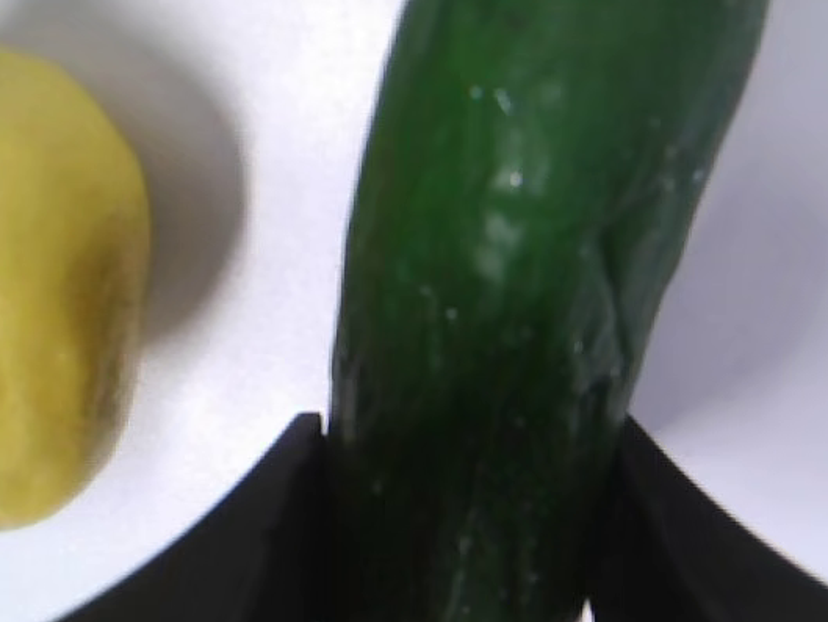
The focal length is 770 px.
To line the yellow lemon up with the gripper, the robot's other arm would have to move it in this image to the right.
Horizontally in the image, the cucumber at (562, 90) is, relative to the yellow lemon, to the right.
